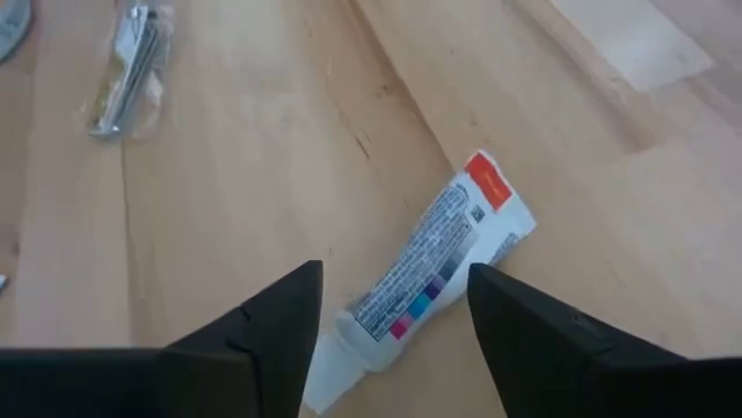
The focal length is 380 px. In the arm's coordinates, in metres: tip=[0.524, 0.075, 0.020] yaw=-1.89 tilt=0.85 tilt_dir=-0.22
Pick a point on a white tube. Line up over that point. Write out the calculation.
White tube: pixel (431, 269)
Where the gripper would land: (405, 281)
Error right in the image ≈ 0.008 m
Error up in the image ≈ 0.005 m
Image right, in the arm's axes = (cos(yaw), sin(yaw)) = (cos(-1.89), sin(-1.89)) = (-0.314, -0.949)
Image up, in the arm's axes = (-sin(yaw), cos(yaw)) = (0.949, -0.314)
Move = error right × image right + error up × image up = 0.008 × (-0.314, -0.949) + 0.005 × (0.949, -0.314) = (0.002, -0.009) m
Target = tip + move = (0.524, 0.075) + (0.002, -0.009) = (0.526, 0.066) m
Distance to move = √(0.002² + (-0.009)²) = 0.009 m
Already lined up (within 0.02 m)? 0.009 < 0.02, so yes
